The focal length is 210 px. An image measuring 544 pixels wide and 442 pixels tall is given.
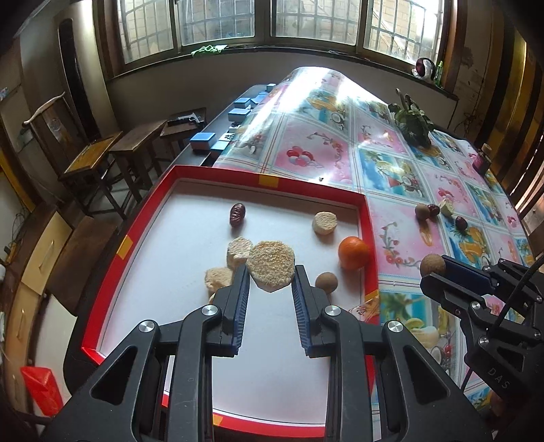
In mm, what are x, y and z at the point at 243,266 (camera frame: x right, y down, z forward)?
(-14, 24, 113)

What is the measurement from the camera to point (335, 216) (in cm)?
23.5

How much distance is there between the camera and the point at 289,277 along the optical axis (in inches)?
4.10

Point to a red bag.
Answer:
(41, 391)

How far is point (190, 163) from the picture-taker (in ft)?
1.072

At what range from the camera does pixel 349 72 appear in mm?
957

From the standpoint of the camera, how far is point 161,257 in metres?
0.207

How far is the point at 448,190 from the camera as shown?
30.7cm

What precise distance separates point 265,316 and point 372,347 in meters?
0.127

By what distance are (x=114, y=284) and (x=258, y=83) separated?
4.389ft

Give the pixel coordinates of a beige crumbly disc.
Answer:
(270,270)

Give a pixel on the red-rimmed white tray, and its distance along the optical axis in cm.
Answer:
(306, 185), 25.4 cm

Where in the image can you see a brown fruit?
[326, 282]

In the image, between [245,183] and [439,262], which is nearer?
[439,262]

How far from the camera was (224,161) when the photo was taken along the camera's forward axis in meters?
0.303

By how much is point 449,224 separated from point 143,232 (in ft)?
1.484

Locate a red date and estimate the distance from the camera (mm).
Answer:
[237,215], 228 mm

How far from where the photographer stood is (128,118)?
4.356 ft

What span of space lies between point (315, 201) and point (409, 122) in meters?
0.384

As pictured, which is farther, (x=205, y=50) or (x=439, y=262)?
(x=205, y=50)

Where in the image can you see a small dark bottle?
[481, 160]

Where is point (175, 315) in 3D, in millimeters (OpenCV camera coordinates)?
(-89, 88, 171)

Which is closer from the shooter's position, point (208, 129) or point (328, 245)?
point (328, 245)
